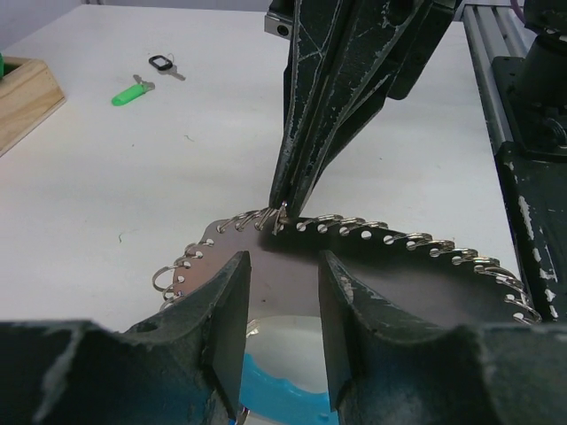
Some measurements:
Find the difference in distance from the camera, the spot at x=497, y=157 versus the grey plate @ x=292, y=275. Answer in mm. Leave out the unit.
168
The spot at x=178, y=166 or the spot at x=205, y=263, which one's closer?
spot at x=205, y=263
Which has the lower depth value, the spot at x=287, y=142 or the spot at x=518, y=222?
spot at x=287, y=142
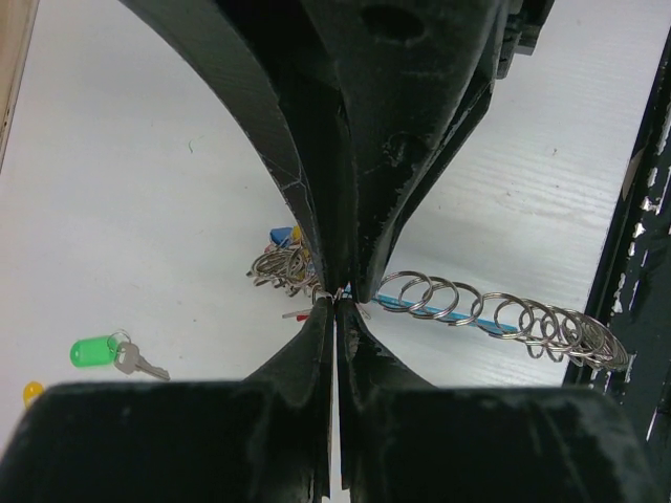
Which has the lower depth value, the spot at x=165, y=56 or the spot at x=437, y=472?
spot at x=437, y=472
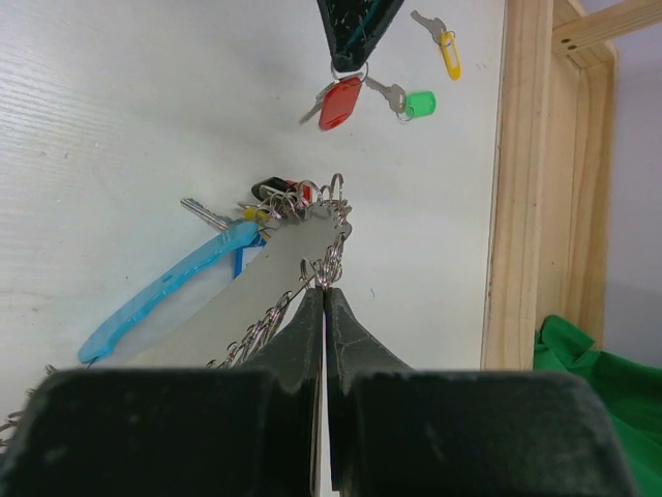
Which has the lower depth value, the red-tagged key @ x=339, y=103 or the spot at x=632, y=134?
red-tagged key @ x=339, y=103
